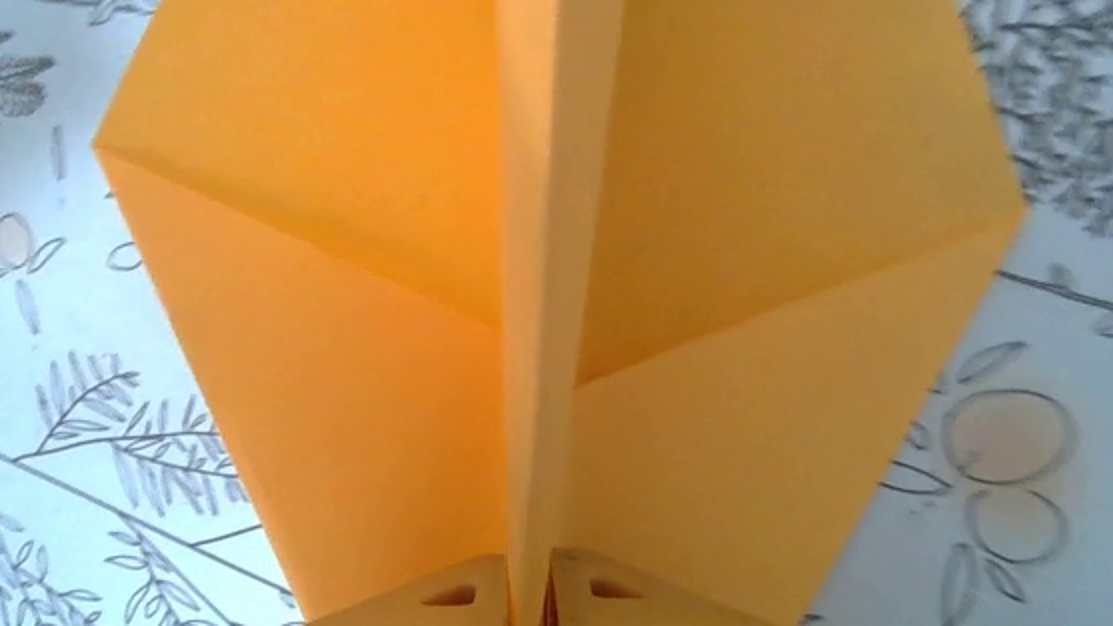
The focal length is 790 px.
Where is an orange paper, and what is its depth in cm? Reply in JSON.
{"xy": [652, 255], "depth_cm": 7.5}
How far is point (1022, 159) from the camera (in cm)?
8.5
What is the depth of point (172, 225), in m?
0.075
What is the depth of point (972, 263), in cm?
7.8
